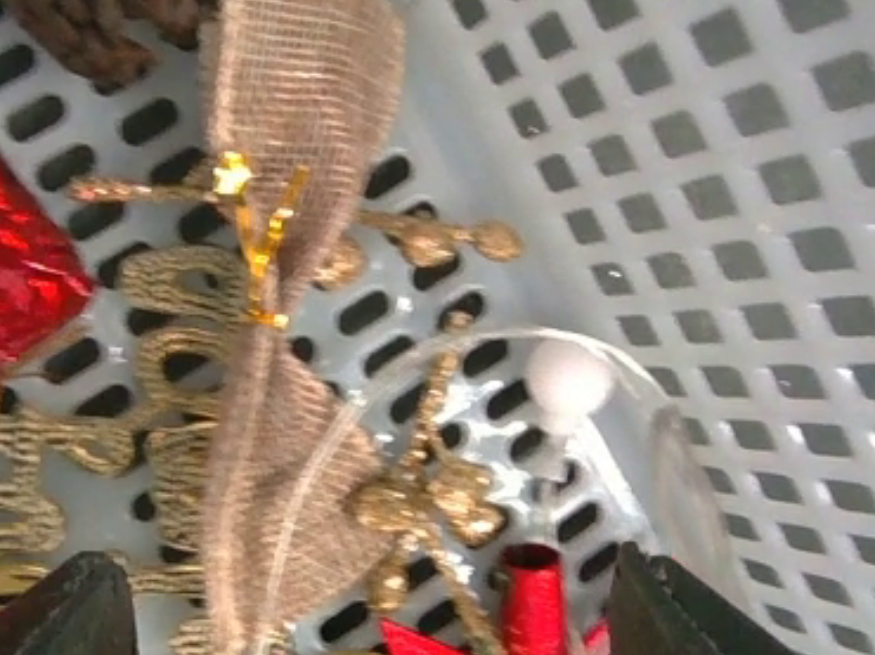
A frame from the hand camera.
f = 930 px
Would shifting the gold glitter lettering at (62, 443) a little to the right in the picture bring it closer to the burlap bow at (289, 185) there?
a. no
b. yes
b
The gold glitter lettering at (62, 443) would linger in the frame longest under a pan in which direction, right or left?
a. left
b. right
a
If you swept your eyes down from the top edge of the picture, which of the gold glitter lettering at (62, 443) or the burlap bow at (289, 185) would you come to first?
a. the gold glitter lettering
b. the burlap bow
b
